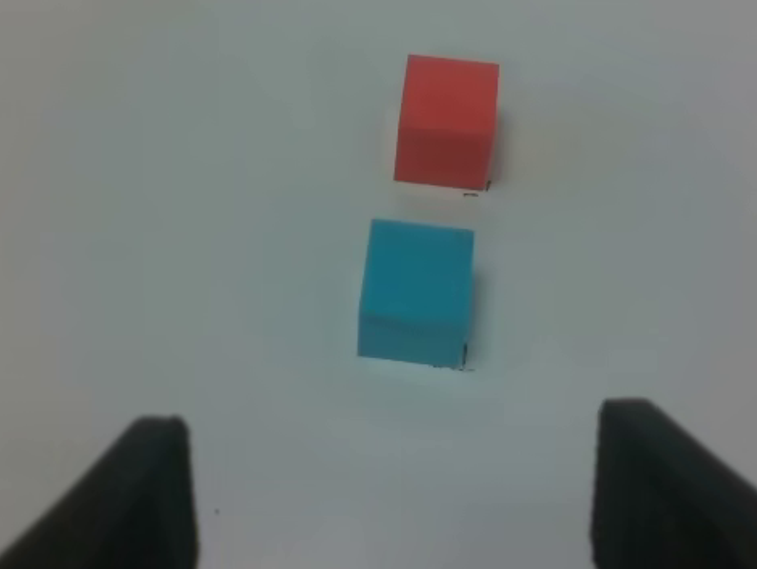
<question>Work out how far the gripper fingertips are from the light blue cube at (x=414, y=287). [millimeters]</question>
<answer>about 250 mm</answer>
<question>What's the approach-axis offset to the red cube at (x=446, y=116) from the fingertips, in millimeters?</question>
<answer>about 293 mm</answer>
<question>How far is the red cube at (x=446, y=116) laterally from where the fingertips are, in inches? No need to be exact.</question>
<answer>2 in right</answer>
